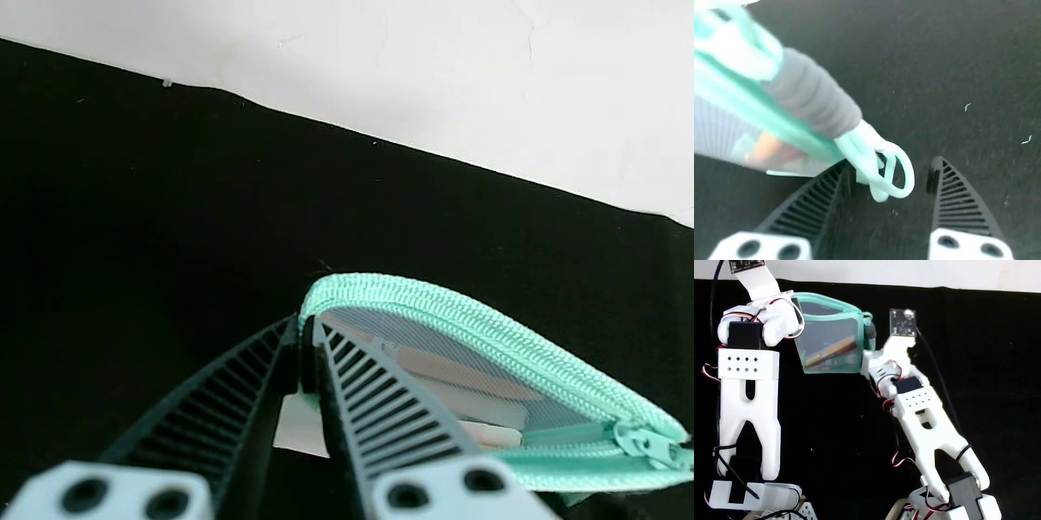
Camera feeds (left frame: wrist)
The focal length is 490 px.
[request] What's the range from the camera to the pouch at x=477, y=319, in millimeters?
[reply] It's about 151 millimeters away.
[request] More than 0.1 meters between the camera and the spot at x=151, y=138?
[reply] Yes
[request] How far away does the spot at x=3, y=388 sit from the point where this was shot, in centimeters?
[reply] Roughly 23.8 centimeters.
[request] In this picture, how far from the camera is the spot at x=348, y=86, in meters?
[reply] It's about 0.294 meters away.
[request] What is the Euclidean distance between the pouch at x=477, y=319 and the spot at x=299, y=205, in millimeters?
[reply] Somewhere around 148 millimeters.
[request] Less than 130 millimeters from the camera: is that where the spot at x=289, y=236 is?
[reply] No
